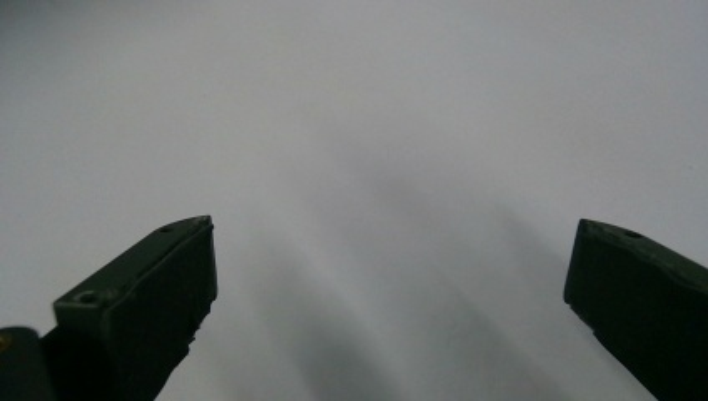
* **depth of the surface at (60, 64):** 22 cm
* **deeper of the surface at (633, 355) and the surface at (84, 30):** the surface at (84, 30)
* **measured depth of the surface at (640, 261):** 7 cm
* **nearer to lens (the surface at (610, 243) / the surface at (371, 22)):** the surface at (610, 243)
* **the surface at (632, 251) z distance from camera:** 7 cm
